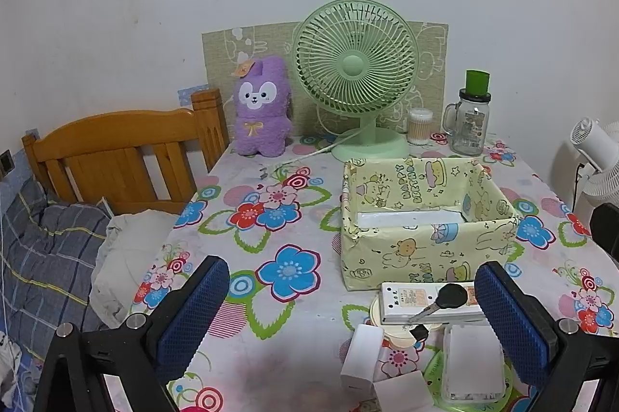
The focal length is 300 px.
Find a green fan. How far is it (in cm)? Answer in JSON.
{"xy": [356, 54], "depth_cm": 44.6}
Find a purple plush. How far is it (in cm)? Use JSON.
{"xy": [262, 93], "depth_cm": 60.8}
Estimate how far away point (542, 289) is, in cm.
30.6
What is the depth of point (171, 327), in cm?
6.4
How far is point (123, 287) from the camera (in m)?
0.39
